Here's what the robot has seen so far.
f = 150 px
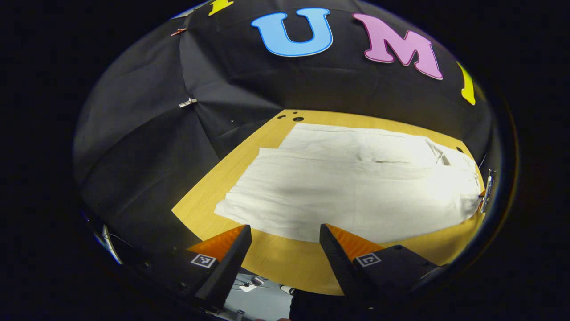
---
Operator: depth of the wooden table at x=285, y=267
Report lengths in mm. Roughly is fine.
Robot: The distance from the camera to the wooden table at x=285, y=267 is 180 millimetres.
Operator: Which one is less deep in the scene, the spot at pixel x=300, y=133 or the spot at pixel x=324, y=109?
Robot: Between the spot at pixel x=300, y=133 and the spot at pixel x=324, y=109, the one more in the foreground is the spot at pixel x=300, y=133.
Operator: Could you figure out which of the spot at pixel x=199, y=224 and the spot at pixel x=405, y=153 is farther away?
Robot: Depth comparison of the spot at pixel x=199, y=224 and the spot at pixel x=405, y=153: the farther is the spot at pixel x=405, y=153.
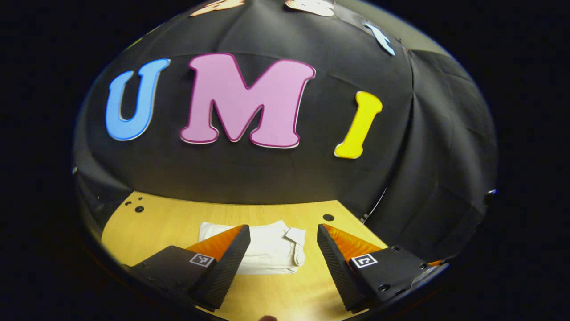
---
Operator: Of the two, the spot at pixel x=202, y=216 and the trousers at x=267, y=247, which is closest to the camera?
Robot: Looking at the spot at pixel x=202, y=216 and the trousers at x=267, y=247, what sits nearer the lens is the trousers at x=267, y=247.
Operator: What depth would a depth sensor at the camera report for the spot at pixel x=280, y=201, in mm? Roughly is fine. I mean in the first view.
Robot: From where the picture was taken, the spot at pixel x=280, y=201 is about 297 millimetres away.
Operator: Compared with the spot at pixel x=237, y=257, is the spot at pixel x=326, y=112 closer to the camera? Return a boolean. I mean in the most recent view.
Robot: false
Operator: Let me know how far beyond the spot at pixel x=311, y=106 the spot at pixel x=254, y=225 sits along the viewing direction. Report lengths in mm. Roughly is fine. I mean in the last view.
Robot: The depth gap between the spot at pixel x=311, y=106 and the farther spot at pixel x=254, y=225 is 99 millimetres.
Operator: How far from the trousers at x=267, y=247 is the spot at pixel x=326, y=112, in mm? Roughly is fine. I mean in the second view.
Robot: The spot at pixel x=326, y=112 and the trousers at x=267, y=247 are 513 millimetres apart.
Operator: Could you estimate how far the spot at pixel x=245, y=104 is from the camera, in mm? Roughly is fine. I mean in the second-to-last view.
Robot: Seen from the camera, the spot at pixel x=245, y=104 lies at a depth of 729 millimetres.
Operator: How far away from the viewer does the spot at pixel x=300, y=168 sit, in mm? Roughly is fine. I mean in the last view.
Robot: The estimated depth of the spot at pixel x=300, y=168 from the camera is 505 millimetres.
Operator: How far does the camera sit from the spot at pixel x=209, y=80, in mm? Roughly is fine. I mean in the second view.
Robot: The camera's distance to the spot at pixel x=209, y=80 comes out to 274 millimetres.
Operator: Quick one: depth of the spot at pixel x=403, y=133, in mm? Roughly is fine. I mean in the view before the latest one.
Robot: The spot at pixel x=403, y=133 appears at a camera distance of 430 millimetres.
